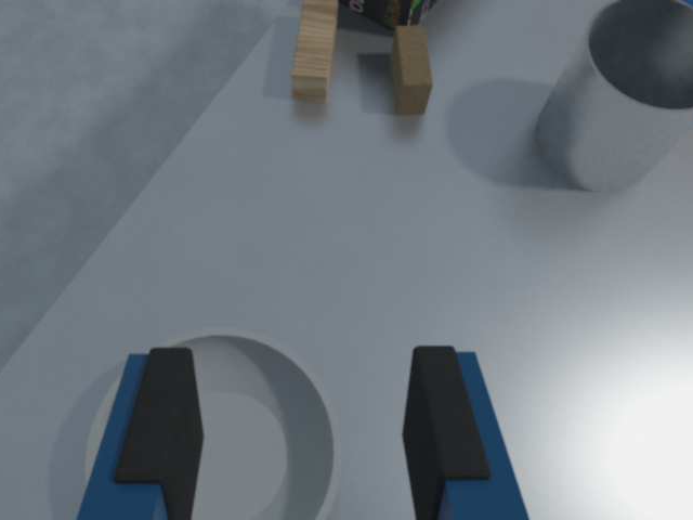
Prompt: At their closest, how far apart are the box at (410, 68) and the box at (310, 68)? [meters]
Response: 0.043

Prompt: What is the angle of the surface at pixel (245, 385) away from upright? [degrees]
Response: 61

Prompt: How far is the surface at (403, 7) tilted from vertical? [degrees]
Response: 0

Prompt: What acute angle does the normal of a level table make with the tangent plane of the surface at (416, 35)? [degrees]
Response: 90

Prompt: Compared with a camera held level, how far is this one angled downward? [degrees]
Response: 67

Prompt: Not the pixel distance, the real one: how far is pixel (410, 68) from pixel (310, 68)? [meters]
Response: 0.069

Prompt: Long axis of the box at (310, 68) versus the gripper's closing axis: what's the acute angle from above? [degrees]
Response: 83

